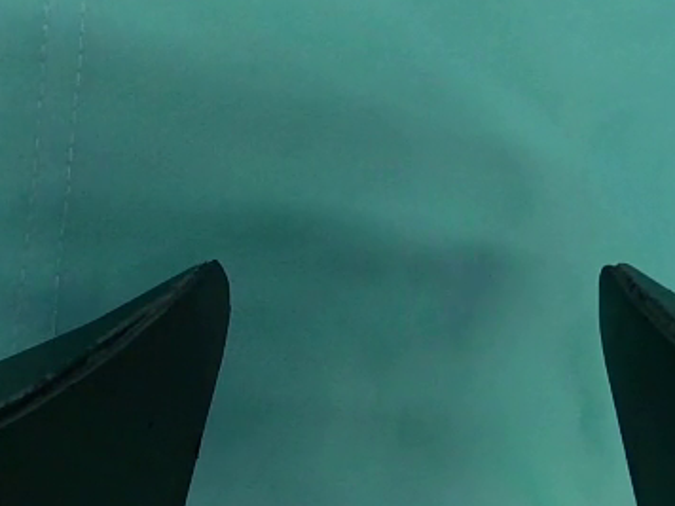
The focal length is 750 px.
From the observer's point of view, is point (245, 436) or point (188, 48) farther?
point (245, 436)

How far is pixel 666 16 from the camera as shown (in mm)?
186

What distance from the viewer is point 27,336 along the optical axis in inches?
6.10

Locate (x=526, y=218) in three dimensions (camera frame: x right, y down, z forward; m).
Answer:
(0.048, -0.009, 0.185)

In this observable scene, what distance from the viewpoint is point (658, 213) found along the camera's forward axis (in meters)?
0.199

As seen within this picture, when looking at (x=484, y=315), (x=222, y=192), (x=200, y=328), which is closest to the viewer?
(x=200, y=328)

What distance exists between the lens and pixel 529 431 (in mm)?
201

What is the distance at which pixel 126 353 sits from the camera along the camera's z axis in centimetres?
10.8

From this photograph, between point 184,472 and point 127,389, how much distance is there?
0.030 metres

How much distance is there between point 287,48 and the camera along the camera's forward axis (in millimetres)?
157

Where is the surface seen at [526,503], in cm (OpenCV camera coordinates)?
(5.2, 6.9, 20.6)

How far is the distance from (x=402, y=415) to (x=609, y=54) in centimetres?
10.6

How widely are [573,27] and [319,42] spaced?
0.218 ft

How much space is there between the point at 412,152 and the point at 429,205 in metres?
0.014

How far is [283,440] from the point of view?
17.8 centimetres

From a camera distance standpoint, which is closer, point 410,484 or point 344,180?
point 344,180

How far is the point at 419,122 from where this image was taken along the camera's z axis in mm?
170

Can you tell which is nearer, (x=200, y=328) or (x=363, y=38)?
(x=200, y=328)

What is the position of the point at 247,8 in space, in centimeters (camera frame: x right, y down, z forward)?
(-1.8, -5.0, 15.3)

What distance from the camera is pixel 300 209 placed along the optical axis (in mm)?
166

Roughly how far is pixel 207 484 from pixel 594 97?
0.431ft

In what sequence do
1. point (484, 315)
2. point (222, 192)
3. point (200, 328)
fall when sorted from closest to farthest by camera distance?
point (200, 328)
point (222, 192)
point (484, 315)

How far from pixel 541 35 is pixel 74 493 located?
0.459 feet
